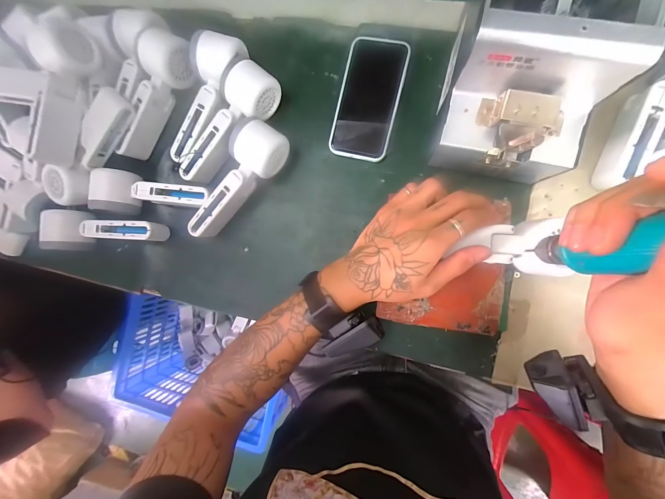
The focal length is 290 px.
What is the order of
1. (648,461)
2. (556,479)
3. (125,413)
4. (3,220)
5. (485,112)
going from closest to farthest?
(648,461)
(485,112)
(3,220)
(556,479)
(125,413)

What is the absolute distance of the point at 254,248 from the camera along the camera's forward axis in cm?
39.4

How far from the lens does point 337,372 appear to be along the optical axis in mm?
497

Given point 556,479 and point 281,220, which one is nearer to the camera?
point 281,220

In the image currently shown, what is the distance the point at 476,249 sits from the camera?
0.900 ft

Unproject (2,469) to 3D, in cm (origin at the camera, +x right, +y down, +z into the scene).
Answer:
(-106.9, 71.1, 92.7)

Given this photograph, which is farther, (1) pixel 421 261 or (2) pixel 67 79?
(2) pixel 67 79

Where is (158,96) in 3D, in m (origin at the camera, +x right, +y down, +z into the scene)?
(-0.225, -0.197, 0.371)

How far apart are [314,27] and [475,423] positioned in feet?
2.02

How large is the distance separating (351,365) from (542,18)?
48.6 cm

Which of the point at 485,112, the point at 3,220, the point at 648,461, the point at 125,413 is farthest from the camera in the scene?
the point at 125,413

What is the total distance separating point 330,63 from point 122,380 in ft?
2.94

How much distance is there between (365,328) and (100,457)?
1.40 m

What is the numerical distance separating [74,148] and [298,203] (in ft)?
0.91

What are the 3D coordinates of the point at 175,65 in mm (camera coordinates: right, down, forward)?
(-194, -228, 355)

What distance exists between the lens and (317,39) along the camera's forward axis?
379 mm

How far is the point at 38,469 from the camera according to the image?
39.38 inches

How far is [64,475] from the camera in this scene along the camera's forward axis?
1.05 m

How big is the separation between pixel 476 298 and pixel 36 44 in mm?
553

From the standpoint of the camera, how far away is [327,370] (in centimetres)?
50.4

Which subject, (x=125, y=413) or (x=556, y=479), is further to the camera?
(x=125, y=413)

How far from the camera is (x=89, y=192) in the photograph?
0.36 metres

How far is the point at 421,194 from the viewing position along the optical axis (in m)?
0.29
